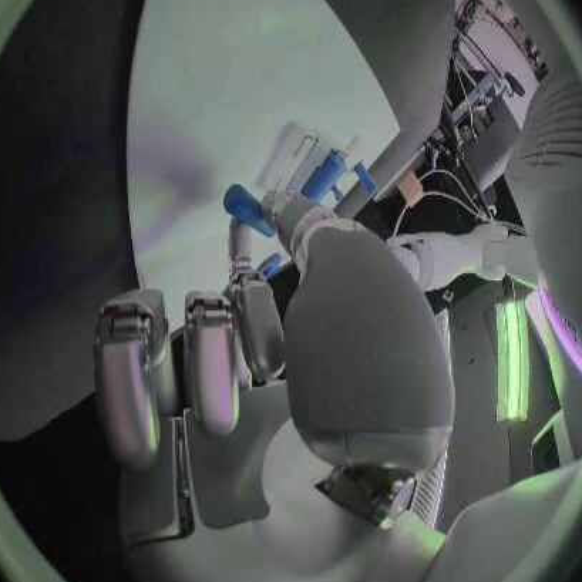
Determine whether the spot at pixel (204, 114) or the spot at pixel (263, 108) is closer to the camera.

That's the spot at pixel (204, 114).

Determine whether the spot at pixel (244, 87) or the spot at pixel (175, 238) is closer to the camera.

That's the spot at pixel (244, 87).

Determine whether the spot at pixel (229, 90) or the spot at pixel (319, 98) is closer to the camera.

That's the spot at pixel (229, 90).

